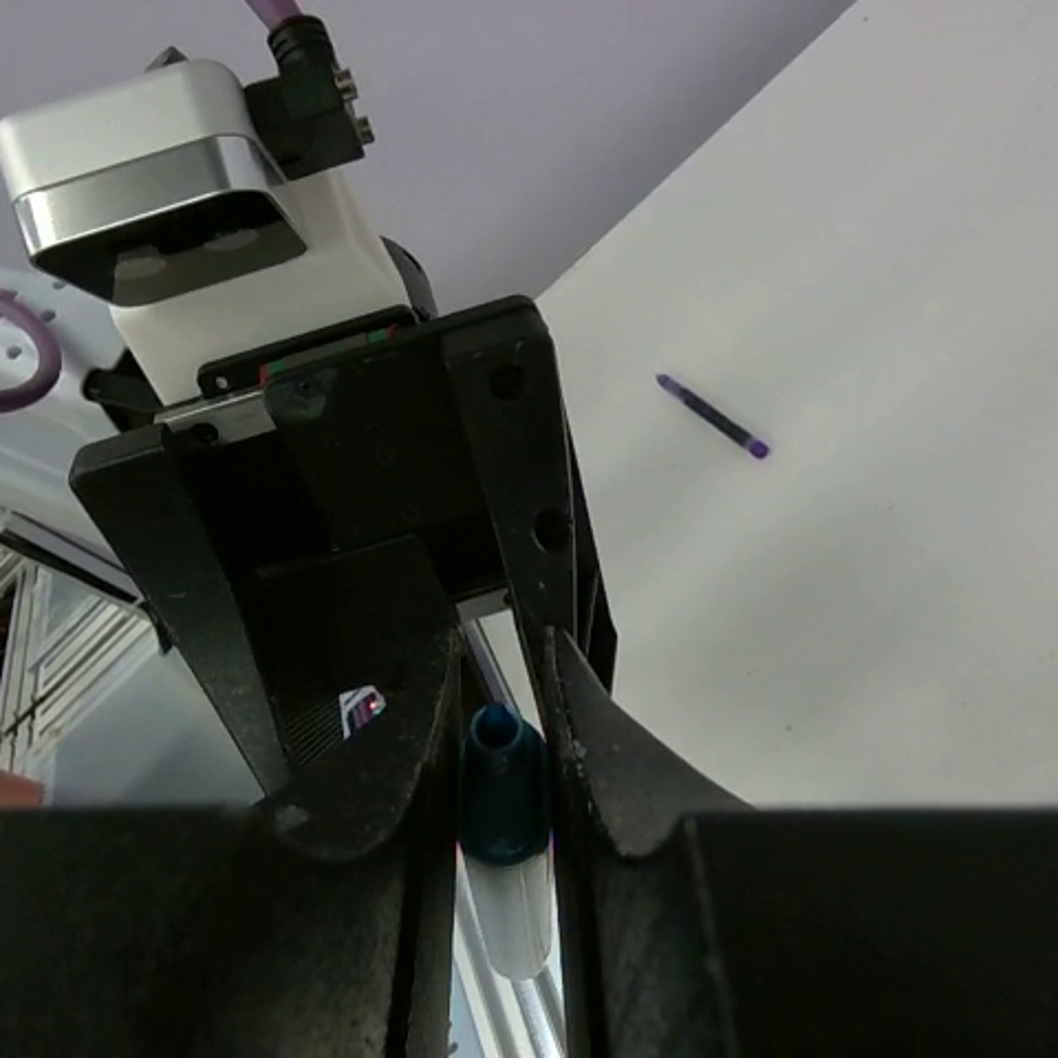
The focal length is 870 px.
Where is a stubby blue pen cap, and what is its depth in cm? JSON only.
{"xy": [503, 827], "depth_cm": 11.6}
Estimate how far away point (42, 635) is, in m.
1.018
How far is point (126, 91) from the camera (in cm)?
13.4
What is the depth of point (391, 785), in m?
0.083
